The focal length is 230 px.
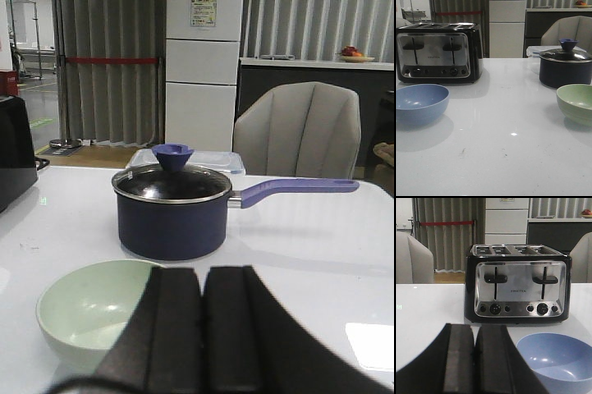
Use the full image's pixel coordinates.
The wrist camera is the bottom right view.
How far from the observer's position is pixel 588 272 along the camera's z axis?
1701mm

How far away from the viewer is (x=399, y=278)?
58.72 inches

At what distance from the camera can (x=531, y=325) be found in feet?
1.948

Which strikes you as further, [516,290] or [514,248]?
[514,248]

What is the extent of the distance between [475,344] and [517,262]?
0.446 meters

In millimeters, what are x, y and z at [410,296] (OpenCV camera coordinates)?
(-279, 2, 766)

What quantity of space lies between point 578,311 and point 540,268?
22.5 centimetres

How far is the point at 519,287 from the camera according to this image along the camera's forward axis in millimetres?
559

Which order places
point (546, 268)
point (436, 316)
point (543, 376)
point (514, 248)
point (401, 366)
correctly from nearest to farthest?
1. point (543, 376)
2. point (401, 366)
3. point (546, 268)
4. point (436, 316)
5. point (514, 248)

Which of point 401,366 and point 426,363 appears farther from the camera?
point 401,366

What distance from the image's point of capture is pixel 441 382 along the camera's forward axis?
0.238ft

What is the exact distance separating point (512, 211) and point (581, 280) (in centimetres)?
176.5

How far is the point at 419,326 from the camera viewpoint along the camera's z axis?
57.0cm

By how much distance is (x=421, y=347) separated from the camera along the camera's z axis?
19.00 inches

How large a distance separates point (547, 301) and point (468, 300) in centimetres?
18.8

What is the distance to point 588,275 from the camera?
5.603 ft

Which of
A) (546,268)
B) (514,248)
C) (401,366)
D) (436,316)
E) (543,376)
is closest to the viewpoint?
(543,376)

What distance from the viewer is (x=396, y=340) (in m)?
0.503

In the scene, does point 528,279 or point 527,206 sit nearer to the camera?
point 528,279

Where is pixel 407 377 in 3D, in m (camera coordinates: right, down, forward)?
(-0.026, 0.025, 0.070)

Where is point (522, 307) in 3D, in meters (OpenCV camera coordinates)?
(0.067, 0.027, 0.570)

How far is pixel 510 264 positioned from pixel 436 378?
47.8 cm

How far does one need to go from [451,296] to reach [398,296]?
17.8 cm
